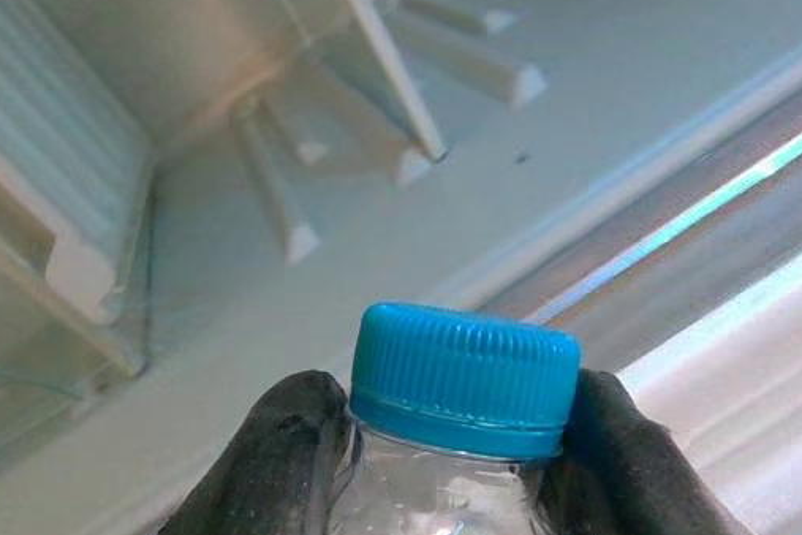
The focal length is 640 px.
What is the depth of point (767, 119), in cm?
20.2
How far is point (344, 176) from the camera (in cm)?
30.5
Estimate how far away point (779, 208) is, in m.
0.18
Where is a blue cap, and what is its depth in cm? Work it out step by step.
Location: (472, 383)
Edge pixels: (353, 361), (571, 401)
Size in the image = sqrt((571 - 353)**2 + (401 - 361)**2) = 222 px
True size ~ 2.9 cm
Depth = focal length * true size / size in the image = 640 * 2.9 / 222 = 8.4 cm
